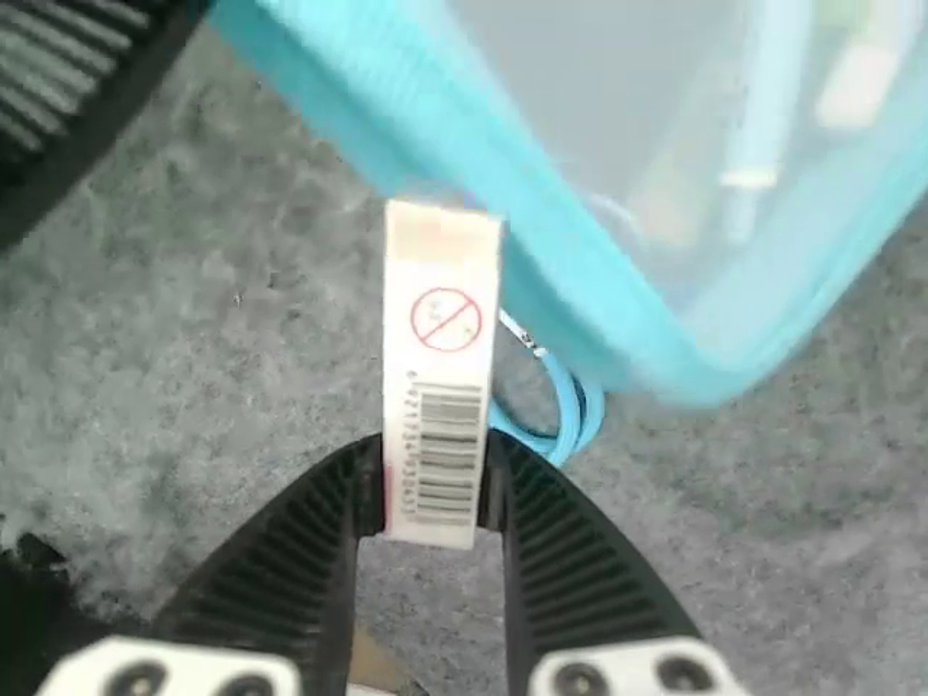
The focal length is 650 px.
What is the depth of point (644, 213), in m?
0.177
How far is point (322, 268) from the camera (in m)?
0.185
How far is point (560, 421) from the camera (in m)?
0.202
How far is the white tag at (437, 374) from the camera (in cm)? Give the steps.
True span ≈ 1.7 cm
Endpoints: (383, 373), (490, 376)
Span in the image = √((490 - 383)² + (376 - 373)²) = 107 px
Depth = focal length × true span / span in the image = 650 × 1.7 / 107 = 10.3 cm
